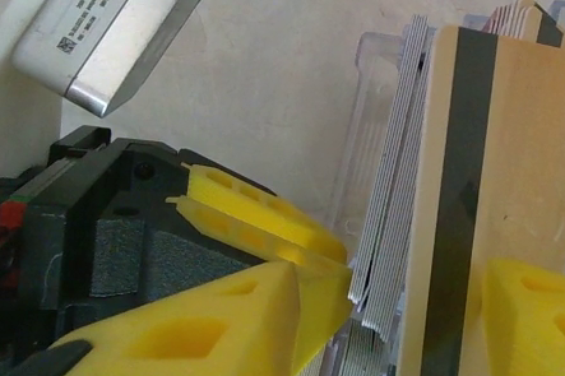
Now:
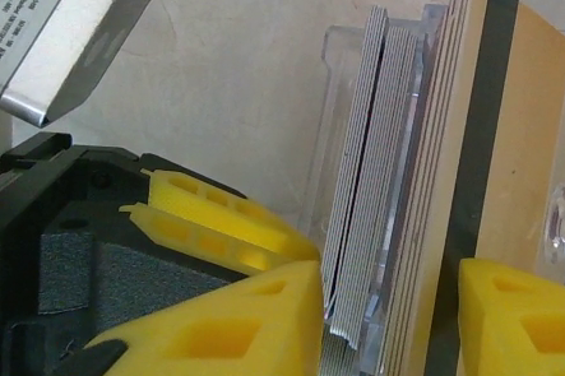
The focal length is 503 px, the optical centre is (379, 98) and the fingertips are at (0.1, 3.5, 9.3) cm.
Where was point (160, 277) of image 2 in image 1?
[206, 265]
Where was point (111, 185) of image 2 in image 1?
[153, 177]
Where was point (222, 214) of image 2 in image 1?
[256, 209]
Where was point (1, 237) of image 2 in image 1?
[67, 217]
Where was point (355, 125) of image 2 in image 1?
[392, 125]
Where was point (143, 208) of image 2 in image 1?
[187, 200]
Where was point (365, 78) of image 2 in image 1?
[405, 83]
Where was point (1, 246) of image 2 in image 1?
[67, 225]
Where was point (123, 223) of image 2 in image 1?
[170, 213]
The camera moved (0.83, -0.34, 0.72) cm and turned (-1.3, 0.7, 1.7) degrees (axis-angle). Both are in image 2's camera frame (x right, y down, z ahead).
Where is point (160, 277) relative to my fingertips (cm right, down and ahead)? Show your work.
In image 1: (206, 265)
Lens distortion: small
Without the rotation = (206, 265) rotated by (1.3, -0.7, -1.7) degrees = (205, 258)
Shift in x = 205 − 160 = 45 px
Pixels from centre = 205 − 379 = -174 px
Depth = (focal length × move right − pixels from centre × move ahead) ÷ shift = (503 × 0.83 − (-174) × 0.72) ÷ 45 = (417.49 − (-125.28)) ÷ 45 = 542.77 ÷ 45 = 12.1 cm
Right of the camera = (x − centre x) × depth ÷ focal length = (160 − 379) × 12.1 ÷ 503 = -5.3 cm
Down from the camera = (y − centre y) × depth ÷ focal length = (277 − 98) × 12.1 ÷ 503 = 4.3 cm
Offset = (right, down, depth) − fingertips = (-5.3, 4.3, 12.1) − (0.1, 3.5, 9.3) = (-5.4, 0.8, 2.8) cm
Between the fingers? no
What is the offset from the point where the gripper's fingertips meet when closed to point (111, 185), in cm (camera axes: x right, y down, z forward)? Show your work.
In image 1: (153, 177)
Lens distortion: small
Without the rotation = (153, 177) rotated by (1.3, -0.7, -1.7) degrees = (149, 173)
Shift in x = 149 − 111 = 38 px
Pixels from centre = 149 − 379 = -230 px
Depth = (focal length × move right − pixels from centre × move ahead) ÷ shift = (503 × 0.83 − (-230) × 0.72) ÷ 38 = (417.49 − (-165.6)) ÷ 38 = 583.09 ÷ 38 = 15.3 cm
Right of the camera = (x − centre x) × depth ÷ focal length = (111 − 379) × 15.3 ÷ 503 = -8.2 cm
Down from the camera = (y − centre y) × depth ÷ focal length = (185 − 98) × 15.3 ÷ 503 = 2.6 cm
Offset = (right, down, depth) − fingertips = (-8.2, 2.6, 15.3) − (0.1, 3.5, 9.3) = (-8.3, -0.9, 6.0) cm
Between the fingers? no
